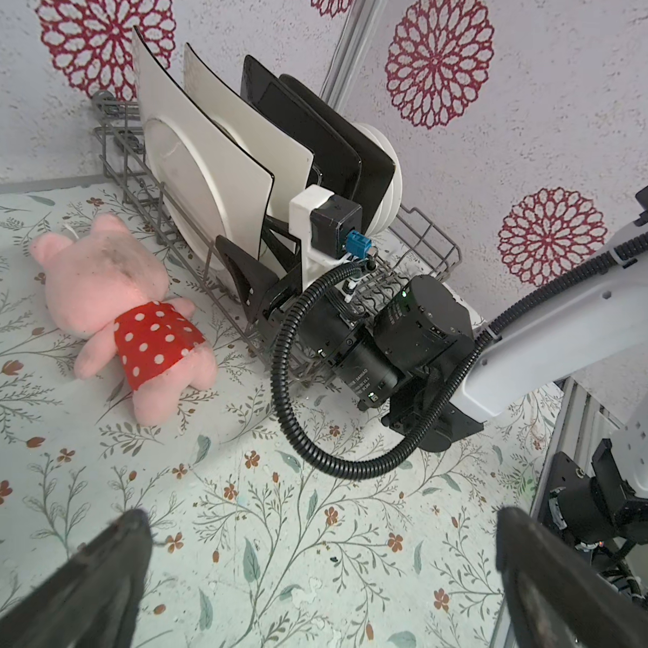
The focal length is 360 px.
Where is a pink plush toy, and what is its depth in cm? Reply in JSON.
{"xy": [107, 284], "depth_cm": 33.5}
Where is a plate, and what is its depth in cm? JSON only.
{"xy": [280, 154], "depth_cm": 35.2}
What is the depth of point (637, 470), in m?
0.36
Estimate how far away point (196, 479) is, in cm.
33.9
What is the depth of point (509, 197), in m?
0.69
